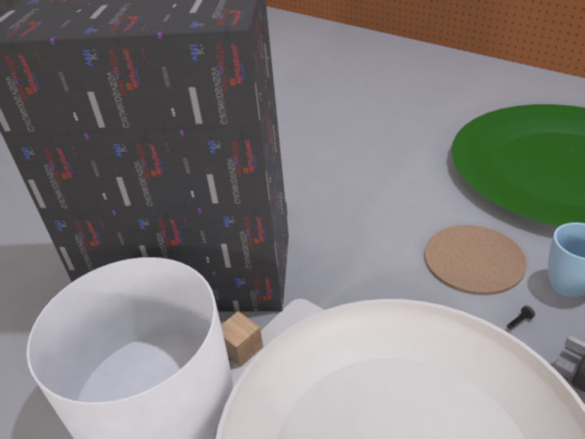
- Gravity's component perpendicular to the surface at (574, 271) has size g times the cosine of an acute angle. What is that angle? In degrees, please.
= 87
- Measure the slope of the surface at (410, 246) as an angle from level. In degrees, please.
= 0
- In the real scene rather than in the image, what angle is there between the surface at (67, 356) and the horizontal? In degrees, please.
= 89
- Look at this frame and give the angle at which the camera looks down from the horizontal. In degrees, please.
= 39
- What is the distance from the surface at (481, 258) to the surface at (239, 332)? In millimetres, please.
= 247
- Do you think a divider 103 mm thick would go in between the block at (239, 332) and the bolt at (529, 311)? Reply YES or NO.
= YES
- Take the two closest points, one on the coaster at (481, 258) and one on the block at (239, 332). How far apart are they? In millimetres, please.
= 178
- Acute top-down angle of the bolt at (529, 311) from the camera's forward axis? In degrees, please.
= 58
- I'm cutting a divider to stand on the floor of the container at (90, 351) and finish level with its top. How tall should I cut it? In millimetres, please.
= 90
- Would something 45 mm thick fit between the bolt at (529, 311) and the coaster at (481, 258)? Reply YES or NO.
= NO
